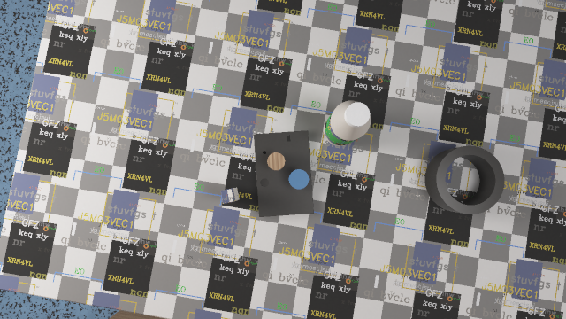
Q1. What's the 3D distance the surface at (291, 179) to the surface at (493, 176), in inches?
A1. 12 inches

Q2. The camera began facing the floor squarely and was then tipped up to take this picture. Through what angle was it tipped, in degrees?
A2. 3 deg

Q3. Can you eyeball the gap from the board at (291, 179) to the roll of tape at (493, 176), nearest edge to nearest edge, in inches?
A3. 7 inches

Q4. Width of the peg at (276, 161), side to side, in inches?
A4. 1 inch

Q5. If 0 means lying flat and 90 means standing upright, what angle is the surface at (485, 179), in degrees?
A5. 90 deg

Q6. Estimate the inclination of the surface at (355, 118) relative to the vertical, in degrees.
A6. 89 deg

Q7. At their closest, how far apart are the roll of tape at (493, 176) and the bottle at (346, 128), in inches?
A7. 5 inches

